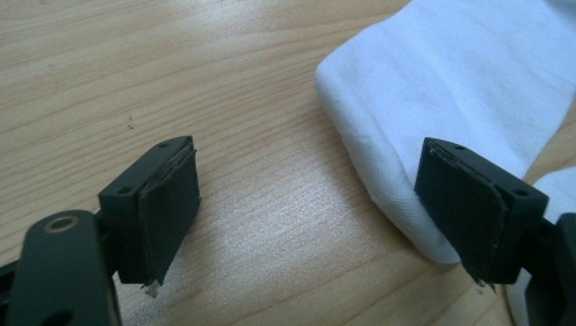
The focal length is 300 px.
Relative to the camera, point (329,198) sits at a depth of 0.104 m.
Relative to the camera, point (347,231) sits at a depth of 0.099 m.
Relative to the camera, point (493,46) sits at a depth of 0.132 m.
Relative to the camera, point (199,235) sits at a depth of 0.097 m.
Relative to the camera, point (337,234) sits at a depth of 0.099 m.
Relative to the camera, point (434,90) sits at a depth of 0.109 m.
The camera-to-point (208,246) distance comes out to 0.096 m.
